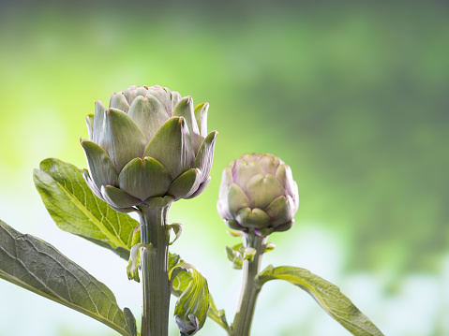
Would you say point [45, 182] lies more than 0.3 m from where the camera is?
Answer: yes
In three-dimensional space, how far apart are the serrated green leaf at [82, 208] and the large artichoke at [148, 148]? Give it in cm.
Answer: ~16.0 cm
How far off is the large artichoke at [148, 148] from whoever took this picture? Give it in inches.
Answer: ~19.5 in
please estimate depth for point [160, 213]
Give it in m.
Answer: ~0.533 m
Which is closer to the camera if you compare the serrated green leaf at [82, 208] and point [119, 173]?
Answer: point [119, 173]
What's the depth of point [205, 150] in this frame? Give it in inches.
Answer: ~20.3 in
